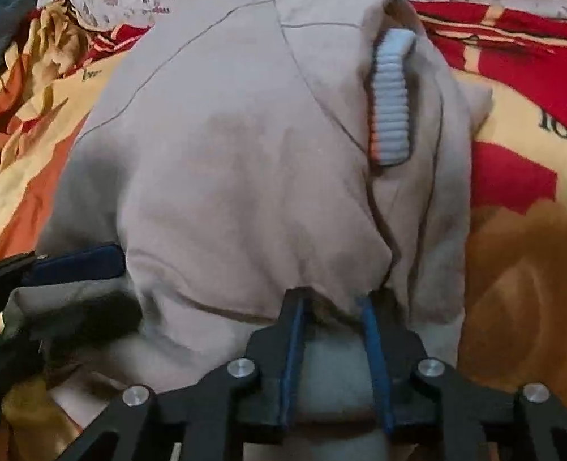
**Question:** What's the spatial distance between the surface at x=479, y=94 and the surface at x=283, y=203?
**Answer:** 12.8 cm.

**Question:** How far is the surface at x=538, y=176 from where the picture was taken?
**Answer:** 13.4 cm.

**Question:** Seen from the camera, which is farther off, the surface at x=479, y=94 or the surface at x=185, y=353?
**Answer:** The surface at x=479, y=94.

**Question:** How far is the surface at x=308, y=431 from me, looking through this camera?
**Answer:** 9.6 cm.

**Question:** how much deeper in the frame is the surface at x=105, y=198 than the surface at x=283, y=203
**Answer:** 5.5 cm.

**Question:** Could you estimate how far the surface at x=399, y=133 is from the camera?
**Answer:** 10.5 cm.

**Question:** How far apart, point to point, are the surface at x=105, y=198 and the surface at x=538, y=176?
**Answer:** 22.0 cm.

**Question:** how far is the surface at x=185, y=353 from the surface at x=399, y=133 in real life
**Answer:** 10.8 cm.

